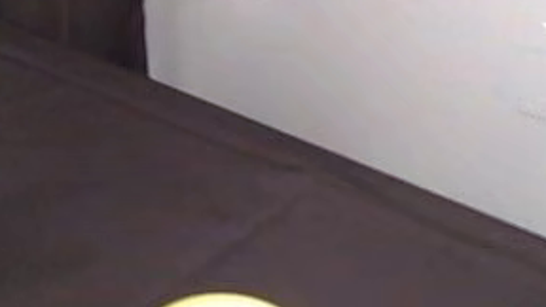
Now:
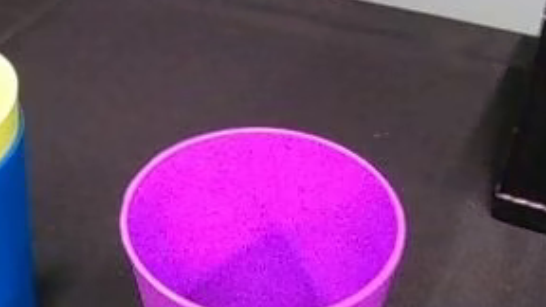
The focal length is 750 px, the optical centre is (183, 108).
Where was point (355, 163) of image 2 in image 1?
out of view
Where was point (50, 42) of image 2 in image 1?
[282, 246]
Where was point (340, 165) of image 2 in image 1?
out of view
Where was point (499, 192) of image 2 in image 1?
out of view
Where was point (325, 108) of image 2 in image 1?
out of view
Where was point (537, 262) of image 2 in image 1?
out of view
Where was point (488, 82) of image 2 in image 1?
out of view
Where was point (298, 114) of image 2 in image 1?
out of view
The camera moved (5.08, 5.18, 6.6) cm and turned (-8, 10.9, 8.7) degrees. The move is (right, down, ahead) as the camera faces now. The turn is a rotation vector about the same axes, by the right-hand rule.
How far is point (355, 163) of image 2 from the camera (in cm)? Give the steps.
In image 1: out of view, so can't triangulate
Estimated depth ≈ 18.3 cm
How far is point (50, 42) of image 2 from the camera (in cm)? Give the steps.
In image 1: (282, 246)
Lens distortion: small
Without the rotation = (282, 246) rotated by (8, -10.9, -8.7) degrees = (150, 134)
Shift in x = 150 - 50 = 100 px
Pixels from centre = 150 - 183 = -33 px
Depth = (focal length × move right - pixels from centre × move ahead) / shift = (750 × 5.08 - (-33) × 6.6) / 100 = (3810 - (-217.8)) / 100 = 4027.8 / 100 = 40.3 cm
